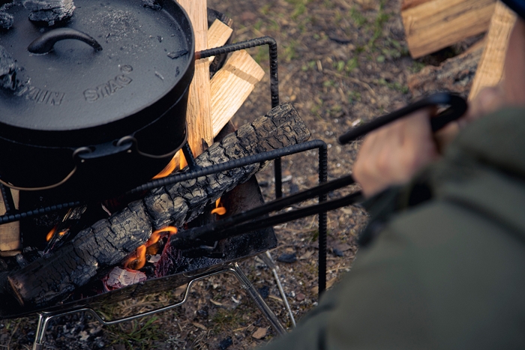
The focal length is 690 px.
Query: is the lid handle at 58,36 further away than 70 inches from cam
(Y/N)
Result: N
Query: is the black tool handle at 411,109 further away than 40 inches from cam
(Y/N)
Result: N
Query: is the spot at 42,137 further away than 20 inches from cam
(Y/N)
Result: Y
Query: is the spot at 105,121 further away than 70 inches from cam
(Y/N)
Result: N
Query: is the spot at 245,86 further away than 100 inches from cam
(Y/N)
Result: N
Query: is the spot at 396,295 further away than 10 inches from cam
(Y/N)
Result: Y
